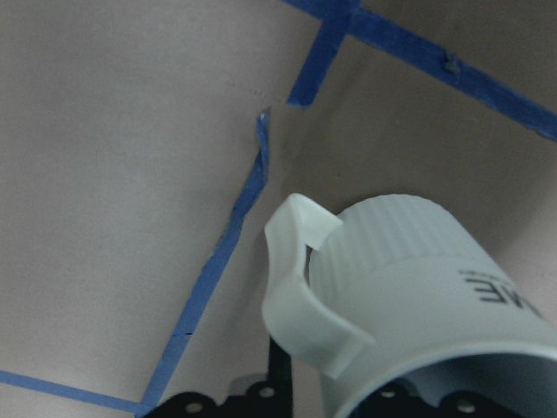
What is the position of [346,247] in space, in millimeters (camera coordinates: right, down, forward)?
(27, 15, 161)

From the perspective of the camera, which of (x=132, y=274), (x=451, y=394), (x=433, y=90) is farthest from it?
(x=132, y=274)

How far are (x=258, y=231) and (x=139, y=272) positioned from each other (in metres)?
0.061

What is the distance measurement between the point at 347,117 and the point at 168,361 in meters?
0.163

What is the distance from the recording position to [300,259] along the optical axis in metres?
0.129

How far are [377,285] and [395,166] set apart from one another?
0.068 meters

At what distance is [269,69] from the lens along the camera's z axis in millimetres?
159

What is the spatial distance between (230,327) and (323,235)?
0.081m

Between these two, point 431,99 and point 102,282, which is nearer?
point 431,99

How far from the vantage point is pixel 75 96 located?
6.22 inches

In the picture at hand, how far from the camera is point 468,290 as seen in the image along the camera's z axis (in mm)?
124

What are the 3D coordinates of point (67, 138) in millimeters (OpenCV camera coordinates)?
(-84, -28, 165)

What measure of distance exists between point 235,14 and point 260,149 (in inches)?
2.03

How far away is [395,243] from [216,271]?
0.091 metres

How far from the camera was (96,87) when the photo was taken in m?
0.157

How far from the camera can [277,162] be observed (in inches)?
6.97

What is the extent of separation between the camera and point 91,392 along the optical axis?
0.234 meters

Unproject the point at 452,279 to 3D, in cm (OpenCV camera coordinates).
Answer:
(5.5, 2.2, 12.9)

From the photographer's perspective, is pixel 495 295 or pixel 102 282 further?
pixel 102 282

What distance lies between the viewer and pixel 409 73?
163mm

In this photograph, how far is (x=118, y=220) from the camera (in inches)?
7.27

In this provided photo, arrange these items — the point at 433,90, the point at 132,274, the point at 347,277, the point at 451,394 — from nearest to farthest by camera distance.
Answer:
the point at 451,394 < the point at 347,277 < the point at 433,90 < the point at 132,274
